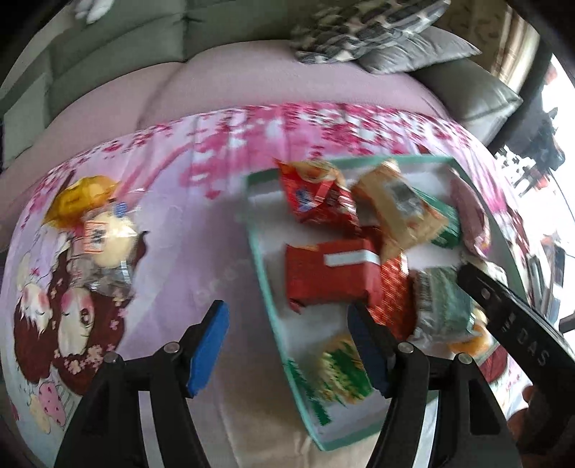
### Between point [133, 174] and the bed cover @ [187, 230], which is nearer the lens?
bed cover @ [187, 230]

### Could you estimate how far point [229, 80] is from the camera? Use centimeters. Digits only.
33

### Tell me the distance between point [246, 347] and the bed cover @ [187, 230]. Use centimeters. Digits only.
12

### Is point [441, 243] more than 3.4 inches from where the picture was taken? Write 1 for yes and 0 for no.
1

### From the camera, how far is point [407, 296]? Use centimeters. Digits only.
16

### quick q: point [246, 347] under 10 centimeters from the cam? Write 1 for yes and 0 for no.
0

